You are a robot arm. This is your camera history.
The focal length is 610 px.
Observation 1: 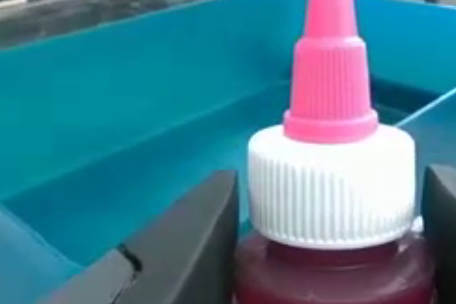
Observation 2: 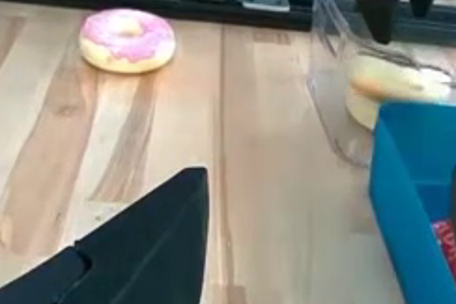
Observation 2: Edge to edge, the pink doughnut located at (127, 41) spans 8.1cm.
